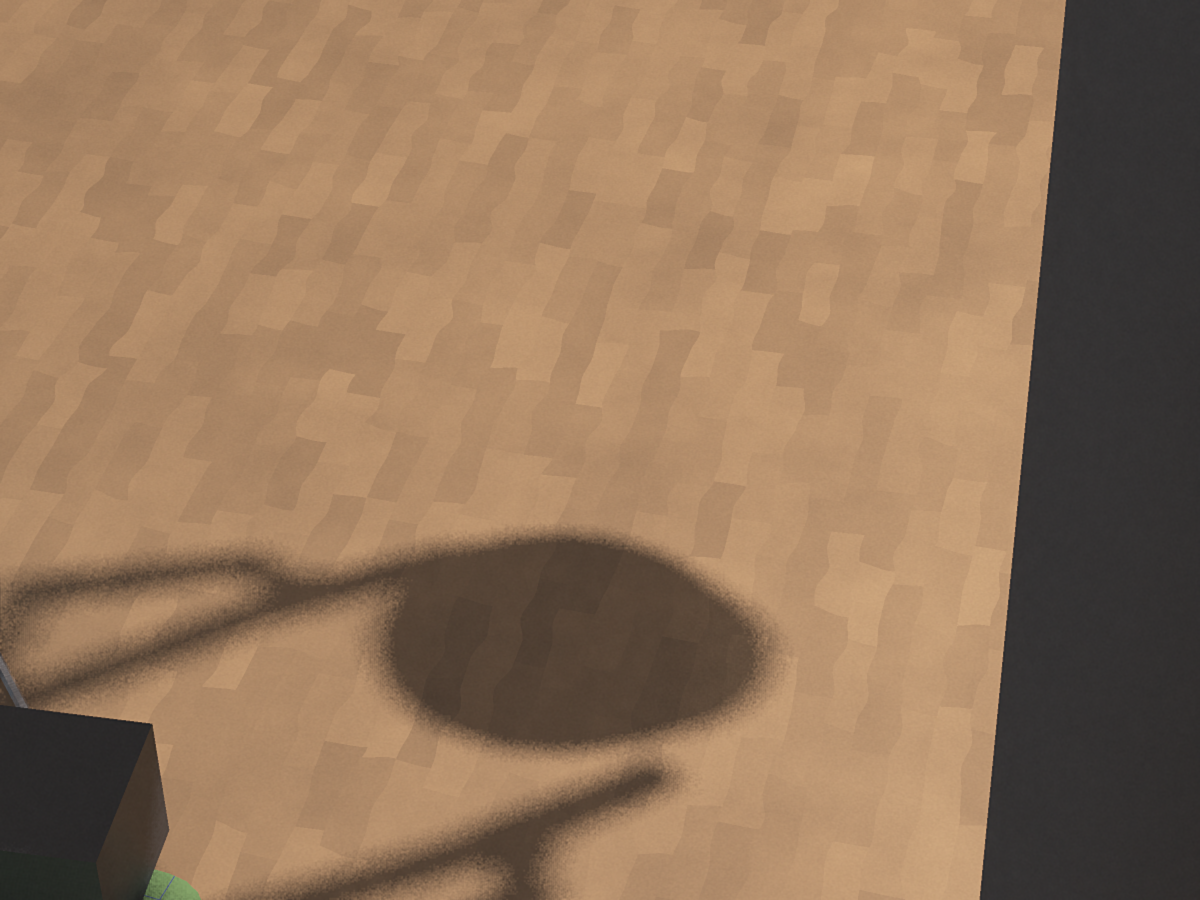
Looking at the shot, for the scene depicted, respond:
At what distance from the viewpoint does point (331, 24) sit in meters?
1.044

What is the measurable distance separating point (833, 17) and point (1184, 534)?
0.795 m

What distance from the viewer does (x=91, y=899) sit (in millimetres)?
676

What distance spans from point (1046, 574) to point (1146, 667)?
0.049 feet

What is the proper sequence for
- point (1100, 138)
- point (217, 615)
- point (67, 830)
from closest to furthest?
point (1100, 138) < point (67, 830) < point (217, 615)

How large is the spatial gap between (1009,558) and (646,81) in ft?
0.931

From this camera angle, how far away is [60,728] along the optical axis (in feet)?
2.300

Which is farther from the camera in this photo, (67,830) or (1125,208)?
(67,830)

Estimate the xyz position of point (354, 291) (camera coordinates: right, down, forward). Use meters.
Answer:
(-0.083, -0.054, 0.914)

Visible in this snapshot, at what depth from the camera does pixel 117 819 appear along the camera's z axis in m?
0.681

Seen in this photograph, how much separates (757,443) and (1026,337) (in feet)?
0.348

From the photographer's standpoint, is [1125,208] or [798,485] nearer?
[1125,208]

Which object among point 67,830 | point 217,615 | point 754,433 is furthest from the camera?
point 754,433

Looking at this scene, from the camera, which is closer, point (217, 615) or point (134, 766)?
point (134, 766)

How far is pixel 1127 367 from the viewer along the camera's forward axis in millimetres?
260

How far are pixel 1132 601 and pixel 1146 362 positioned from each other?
0.036m

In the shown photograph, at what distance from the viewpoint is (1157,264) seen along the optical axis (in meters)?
0.248

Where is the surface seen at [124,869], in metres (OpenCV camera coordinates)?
(-0.122, 0.107, 0.691)

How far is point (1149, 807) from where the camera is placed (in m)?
0.308

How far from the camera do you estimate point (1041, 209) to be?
3.112 feet

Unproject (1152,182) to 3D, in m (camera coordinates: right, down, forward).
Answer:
(0.049, -0.024, 0.241)

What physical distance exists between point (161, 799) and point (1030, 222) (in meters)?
0.389

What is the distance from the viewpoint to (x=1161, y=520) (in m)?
0.272
